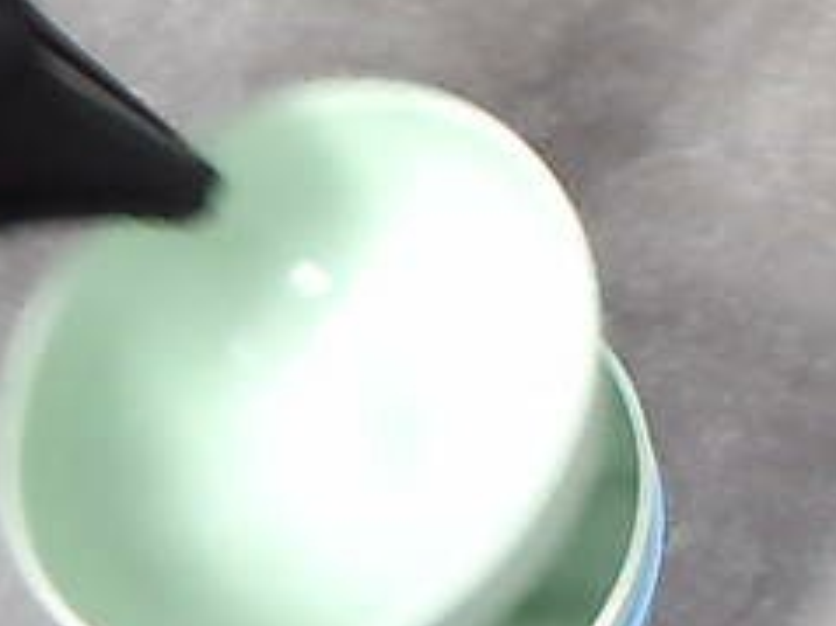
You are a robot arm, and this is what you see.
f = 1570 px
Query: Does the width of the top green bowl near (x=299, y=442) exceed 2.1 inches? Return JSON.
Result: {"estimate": true}
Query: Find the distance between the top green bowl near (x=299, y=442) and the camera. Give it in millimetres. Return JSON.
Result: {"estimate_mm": 361}
